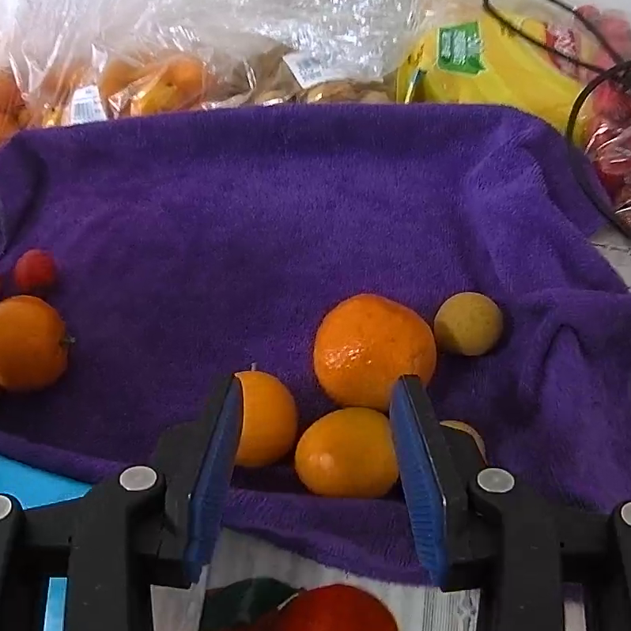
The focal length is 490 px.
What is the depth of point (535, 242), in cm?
18.0
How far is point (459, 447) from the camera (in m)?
0.088
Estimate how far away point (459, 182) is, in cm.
24.5
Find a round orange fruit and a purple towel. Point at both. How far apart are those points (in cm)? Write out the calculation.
Round orange fruit: pixel (370, 341), depth ≈ 15.7 cm
Purple towel: pixel (203, 238), depth ≈ 25.0 cm
Gap across the image ≈ 8.5 cm
Depth gap = 25.0 - 15.7 = 9.3 cm
Total distance = √(gap across the image² + depth gap²) = √(8.5² + 9.3²) = 12.6 cm
